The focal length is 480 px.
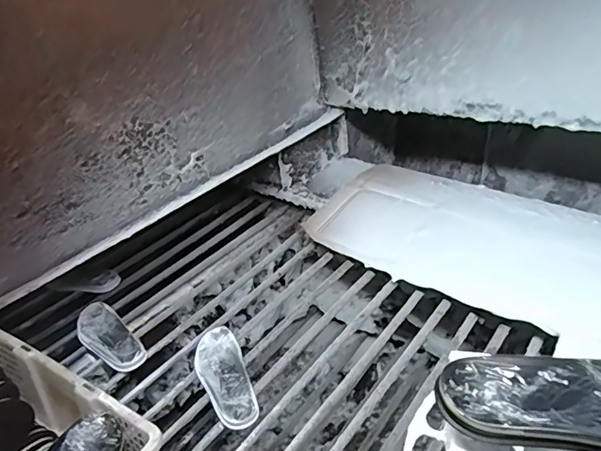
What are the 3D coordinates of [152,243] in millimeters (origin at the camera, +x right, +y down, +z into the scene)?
(-435, 52, 1395)

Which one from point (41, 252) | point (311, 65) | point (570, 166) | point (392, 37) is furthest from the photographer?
point (570, 166)

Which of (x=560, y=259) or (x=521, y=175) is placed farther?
(x=521, y=175)

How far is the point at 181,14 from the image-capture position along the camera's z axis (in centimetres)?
104.1

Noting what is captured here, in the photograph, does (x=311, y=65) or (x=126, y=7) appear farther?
(x=311, y=65)

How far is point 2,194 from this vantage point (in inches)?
33.50

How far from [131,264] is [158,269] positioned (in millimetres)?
112

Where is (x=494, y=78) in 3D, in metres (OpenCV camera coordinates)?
(0.478, -0.363, 1.215)

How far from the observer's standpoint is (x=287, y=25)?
131.5 centimetres

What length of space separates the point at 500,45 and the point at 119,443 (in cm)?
112.8

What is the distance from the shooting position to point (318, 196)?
4.692 ft

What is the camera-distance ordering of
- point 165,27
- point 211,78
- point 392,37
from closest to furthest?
point 165,27 < point 211,78 < point 392,37

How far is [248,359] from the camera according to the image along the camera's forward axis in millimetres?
1000

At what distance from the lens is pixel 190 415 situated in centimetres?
89.1

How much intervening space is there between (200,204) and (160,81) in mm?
549

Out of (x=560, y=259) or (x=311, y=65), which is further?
(x=311, y=65)

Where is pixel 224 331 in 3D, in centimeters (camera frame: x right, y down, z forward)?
(-16.2, 22.4, 101.0)

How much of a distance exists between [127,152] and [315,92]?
0.68 m

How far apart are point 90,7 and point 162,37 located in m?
0.15

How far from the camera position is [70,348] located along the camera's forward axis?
1.08 metres

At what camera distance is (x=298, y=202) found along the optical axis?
1.46 m

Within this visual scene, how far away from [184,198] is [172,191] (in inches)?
1.52

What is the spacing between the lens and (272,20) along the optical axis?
1269 mm
